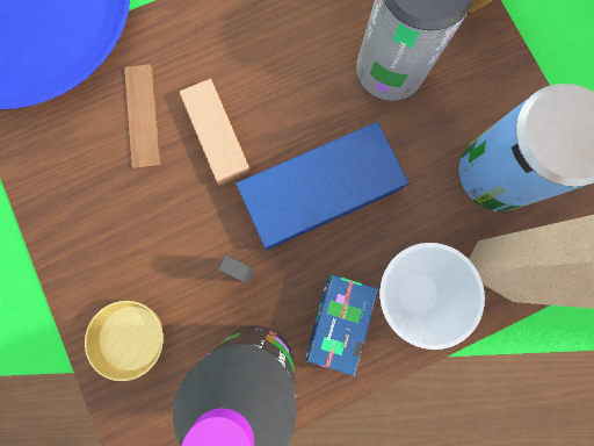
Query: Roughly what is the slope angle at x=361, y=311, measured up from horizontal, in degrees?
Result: about 0 degrees
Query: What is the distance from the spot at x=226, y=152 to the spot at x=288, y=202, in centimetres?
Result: about 7.4 cm
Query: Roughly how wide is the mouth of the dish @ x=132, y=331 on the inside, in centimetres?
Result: about 6.2 cm
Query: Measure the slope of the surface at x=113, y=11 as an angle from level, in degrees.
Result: about 22 degrees
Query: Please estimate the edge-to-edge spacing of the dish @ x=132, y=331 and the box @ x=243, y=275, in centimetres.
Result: about 6.9 cm
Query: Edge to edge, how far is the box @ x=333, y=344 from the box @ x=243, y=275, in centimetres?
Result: about 6.4 cm
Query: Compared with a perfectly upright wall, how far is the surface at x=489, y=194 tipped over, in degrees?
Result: about 0 degrees
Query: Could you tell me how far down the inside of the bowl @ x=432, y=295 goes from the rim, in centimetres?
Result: about 3.9 cm
